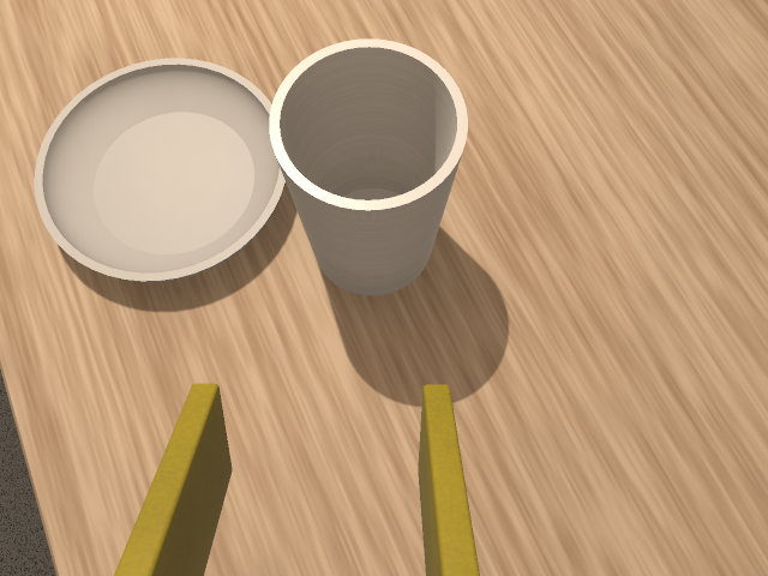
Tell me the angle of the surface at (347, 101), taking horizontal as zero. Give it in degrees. 88
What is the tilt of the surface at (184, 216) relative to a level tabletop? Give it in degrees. 0
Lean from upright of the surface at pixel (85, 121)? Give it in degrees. 39
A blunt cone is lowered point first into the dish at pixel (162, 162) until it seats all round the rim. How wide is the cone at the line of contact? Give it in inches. 4.4
